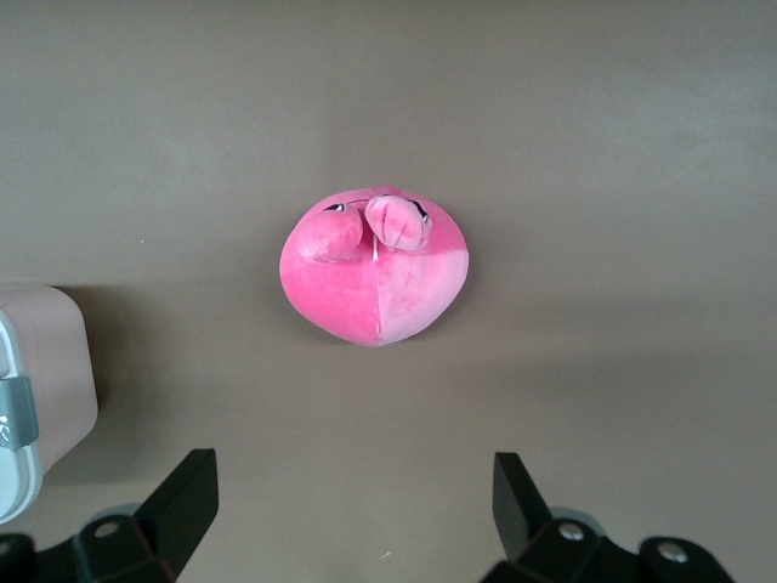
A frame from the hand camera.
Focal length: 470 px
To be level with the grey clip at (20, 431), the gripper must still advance 24.7 cm.
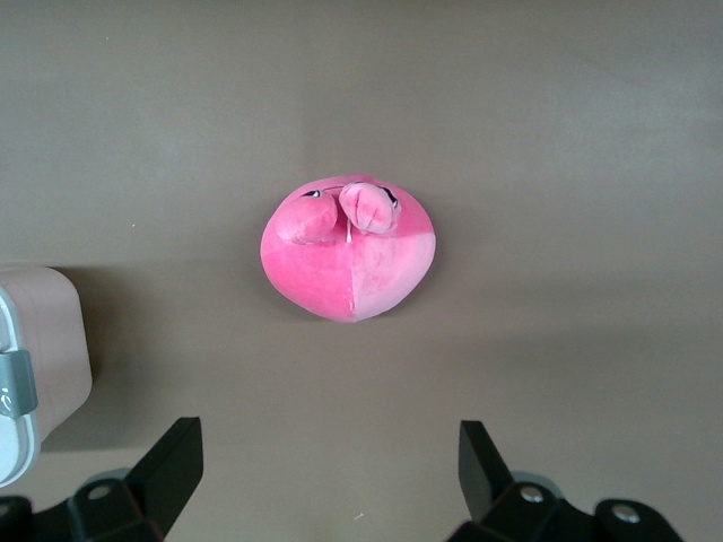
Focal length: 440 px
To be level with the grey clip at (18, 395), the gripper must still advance 24.9 cm.
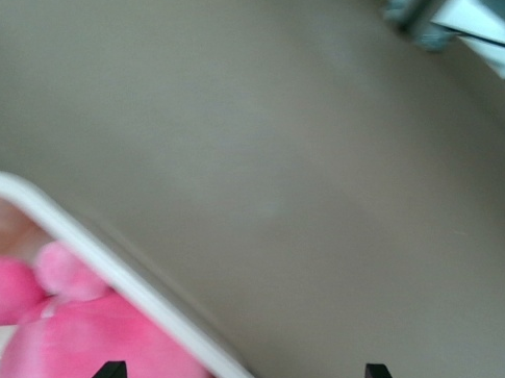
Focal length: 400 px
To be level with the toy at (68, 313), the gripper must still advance 15.6 cm.
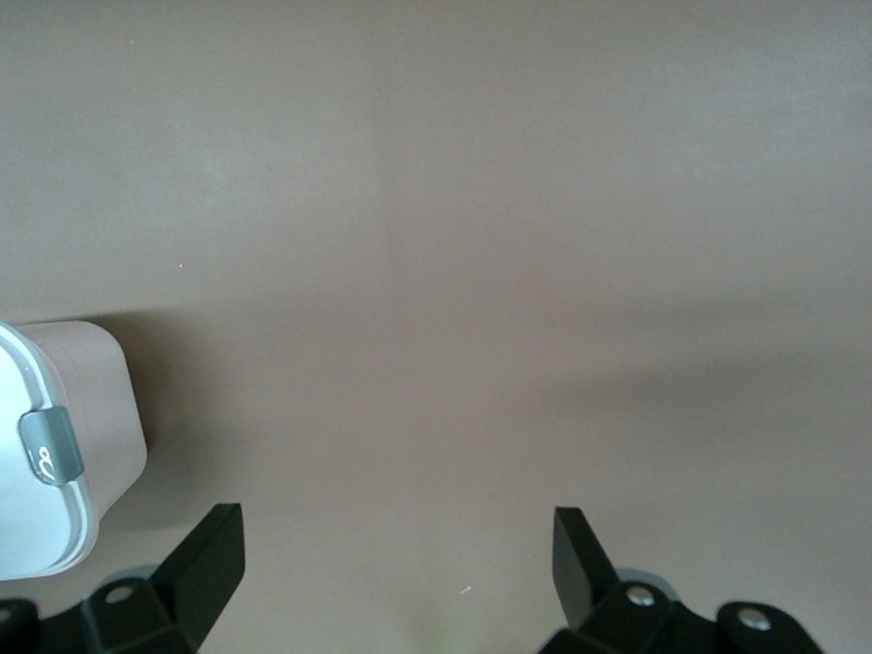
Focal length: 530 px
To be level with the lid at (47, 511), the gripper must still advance 27.0 cm.
